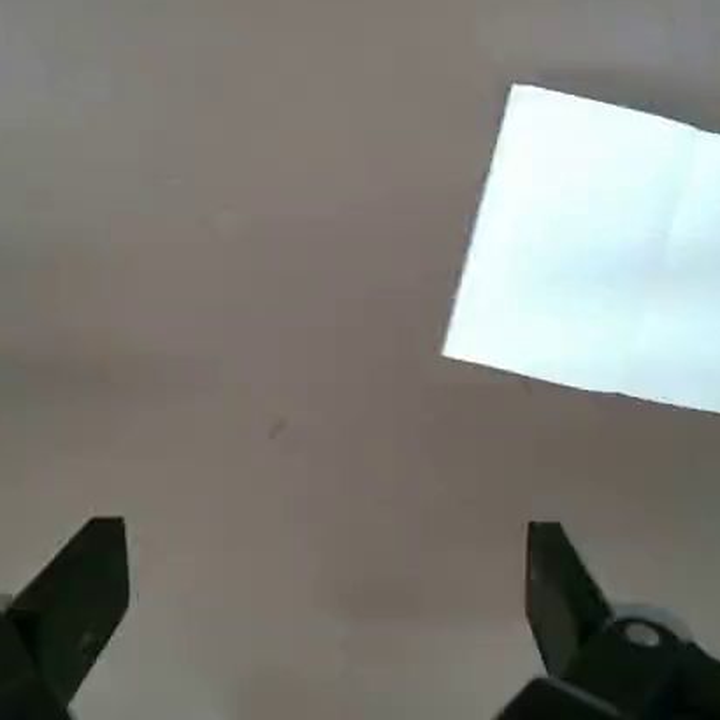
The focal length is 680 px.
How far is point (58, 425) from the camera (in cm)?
54.0
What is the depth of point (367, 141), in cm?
49.8
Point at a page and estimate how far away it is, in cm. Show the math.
Pixel: (587, 174)
Edge pixels: (534, 377), (606, 103)
Size in the image = √((606 − 534)² + (377 − 103)²) = 283 px
True size ≈ 21.2 cm
Depth = focal length × true size ÷ size in the image = 680 × 21.2 ÷ 283 = 50.9 cm
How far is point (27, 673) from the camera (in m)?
0.08
